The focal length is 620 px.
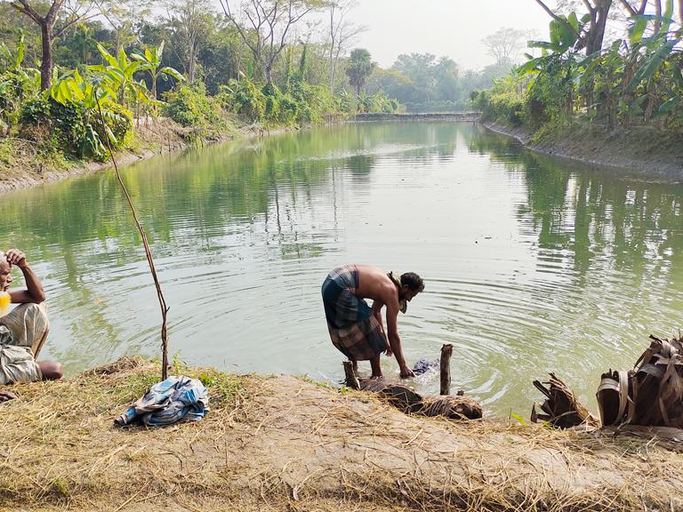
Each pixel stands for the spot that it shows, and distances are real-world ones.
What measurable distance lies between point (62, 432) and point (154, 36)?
44.6 m

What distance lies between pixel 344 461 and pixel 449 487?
500 millimetres

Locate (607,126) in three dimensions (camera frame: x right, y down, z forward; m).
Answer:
(8.41, -4.10, 20.44)

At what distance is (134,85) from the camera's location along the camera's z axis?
3.68 meters

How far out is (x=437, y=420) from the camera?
11.9 feet

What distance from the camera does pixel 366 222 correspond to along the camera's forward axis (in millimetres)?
10987

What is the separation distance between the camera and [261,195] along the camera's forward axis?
14.6m

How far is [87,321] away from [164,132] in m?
24.7

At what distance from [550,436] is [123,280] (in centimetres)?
576

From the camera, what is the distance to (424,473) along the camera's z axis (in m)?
2.96

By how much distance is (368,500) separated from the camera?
2844 mm

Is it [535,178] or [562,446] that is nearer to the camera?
[562,446]

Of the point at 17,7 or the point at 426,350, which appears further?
the point at 17,7

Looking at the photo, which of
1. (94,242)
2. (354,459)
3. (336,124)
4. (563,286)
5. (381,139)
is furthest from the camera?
(336,124)

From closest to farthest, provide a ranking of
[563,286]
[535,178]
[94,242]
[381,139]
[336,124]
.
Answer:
[563,286]
[94,242]
[535,178]
[381,139]
[336,124]

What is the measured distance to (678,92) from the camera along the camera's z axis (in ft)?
52.7

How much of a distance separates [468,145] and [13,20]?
90.7ft

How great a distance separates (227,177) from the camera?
18121mm

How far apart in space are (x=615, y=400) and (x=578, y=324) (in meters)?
2.76

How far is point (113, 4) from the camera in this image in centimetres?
3135

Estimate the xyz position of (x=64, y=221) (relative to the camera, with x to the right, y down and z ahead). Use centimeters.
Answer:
(-525, -65, 1152)

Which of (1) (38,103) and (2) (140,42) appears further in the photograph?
(2) (140,42)

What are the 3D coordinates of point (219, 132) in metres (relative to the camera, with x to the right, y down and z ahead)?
(-7.01, -7.10, 35.34)
